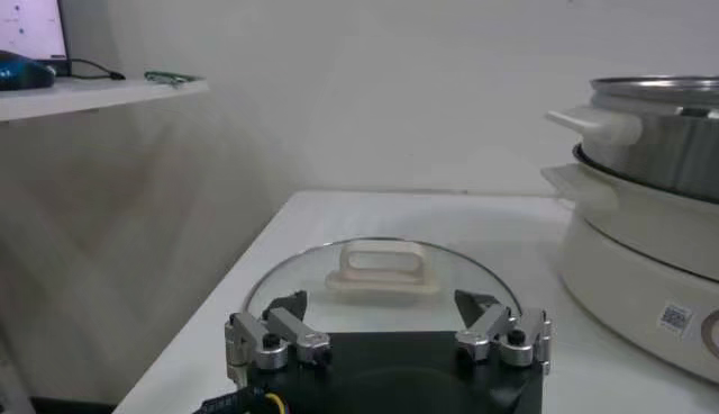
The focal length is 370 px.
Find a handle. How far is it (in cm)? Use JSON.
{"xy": [604, 127], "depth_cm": 29.9}
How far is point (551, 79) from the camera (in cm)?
61.2
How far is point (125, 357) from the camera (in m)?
0.949
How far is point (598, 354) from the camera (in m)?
0.322
